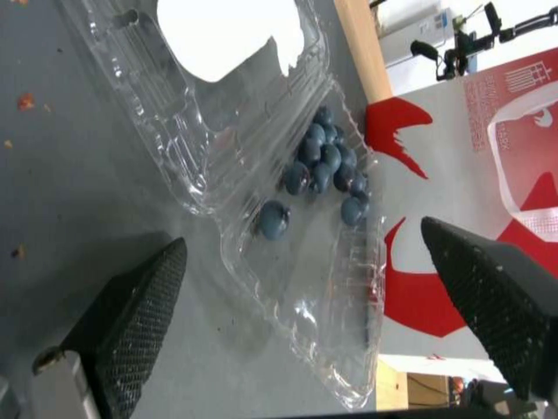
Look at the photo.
Could you tell me how far apart the spot at [211, 393] and the spot at [254, 67] really are? Answer in centimetres. Number only.
15
Between the spot at [115, 305] and the spot at [254, 67], which is at greater depth?
spot at [254, 67]
How far into the scene is the spot at [102, 198], counting from the camera? Answer in centimetres. Number only.
10
What is the depth value of the spot at [188, 97]? Answer in centimetres. Number only.
14
What's the distance from my viewpoint to the spot at [112, 400]? Answer in centimetres. Number only.
7
